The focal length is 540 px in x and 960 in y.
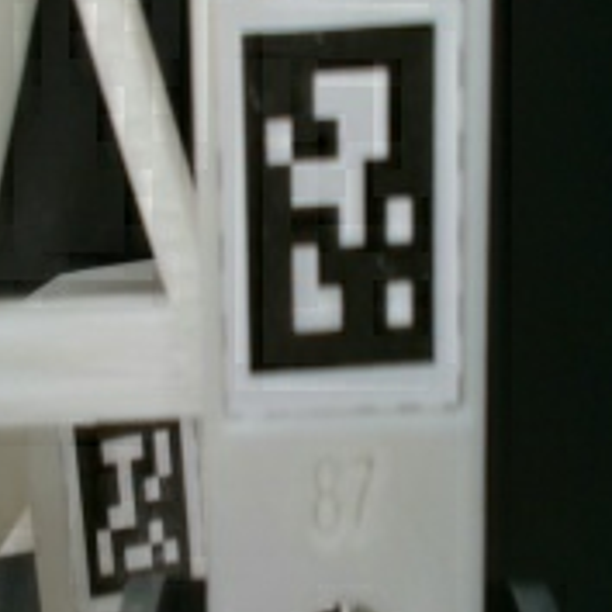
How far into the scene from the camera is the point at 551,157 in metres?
0.204

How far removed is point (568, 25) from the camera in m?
0.199

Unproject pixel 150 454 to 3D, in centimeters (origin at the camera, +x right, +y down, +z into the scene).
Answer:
(-3.1, 1.6, 10.7)

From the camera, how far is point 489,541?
0.217 meters

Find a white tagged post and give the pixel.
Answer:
[337, 468]

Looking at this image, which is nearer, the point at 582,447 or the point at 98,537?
the point at 98,537

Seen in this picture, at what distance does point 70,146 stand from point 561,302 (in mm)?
184

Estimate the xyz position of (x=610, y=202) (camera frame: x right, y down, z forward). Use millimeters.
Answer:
(113, -22, 206)

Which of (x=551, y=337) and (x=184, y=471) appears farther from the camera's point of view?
(x=551, y=337)

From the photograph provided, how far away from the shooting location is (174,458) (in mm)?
107

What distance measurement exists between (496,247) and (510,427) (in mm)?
40

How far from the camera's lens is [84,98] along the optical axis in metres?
0.195

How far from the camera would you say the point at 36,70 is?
0.634 feet

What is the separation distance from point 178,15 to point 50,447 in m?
0.114

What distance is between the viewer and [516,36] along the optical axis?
0.653ft

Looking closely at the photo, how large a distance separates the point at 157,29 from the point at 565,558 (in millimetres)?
193

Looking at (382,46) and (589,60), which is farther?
(589,60)

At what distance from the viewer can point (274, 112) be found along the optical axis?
0.059 m
